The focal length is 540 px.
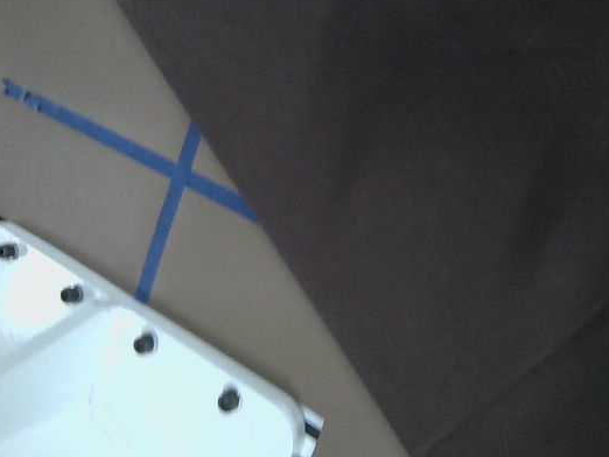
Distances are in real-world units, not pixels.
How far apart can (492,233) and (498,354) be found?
5.4 cm

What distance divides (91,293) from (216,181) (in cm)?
10.8

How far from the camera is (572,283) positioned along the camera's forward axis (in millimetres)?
226

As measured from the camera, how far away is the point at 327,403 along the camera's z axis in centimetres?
27.6

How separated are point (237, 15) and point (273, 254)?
0.421 ft

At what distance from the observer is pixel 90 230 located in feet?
1.099

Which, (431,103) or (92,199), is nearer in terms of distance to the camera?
(431,103)

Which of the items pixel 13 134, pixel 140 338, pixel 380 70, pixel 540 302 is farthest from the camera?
pixel 13 134

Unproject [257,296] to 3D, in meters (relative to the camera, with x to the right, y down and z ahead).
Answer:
(-0.025, 0.036, 0.290)

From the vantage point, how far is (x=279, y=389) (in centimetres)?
28.6

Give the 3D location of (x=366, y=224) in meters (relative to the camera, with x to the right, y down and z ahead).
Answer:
(0.030, -0.002, 0.262)

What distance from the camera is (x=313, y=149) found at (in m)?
0.271

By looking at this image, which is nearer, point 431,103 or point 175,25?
point 431,103

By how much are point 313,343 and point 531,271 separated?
4.39 inches

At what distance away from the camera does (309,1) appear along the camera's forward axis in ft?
0.877

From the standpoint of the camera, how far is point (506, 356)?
23.9cm

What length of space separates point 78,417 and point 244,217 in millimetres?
166

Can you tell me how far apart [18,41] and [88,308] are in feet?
0.598

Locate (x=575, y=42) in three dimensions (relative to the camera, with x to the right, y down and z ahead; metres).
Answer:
(0.113, -0.078, 0.221)

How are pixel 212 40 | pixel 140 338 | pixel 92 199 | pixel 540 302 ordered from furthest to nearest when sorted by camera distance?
pixel 92 199
pixel 140 338
pixel 212 40
pixel 540 302

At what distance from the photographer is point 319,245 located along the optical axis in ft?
0.896

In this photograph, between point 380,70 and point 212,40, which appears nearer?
point 380,70

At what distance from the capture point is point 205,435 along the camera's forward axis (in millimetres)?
297
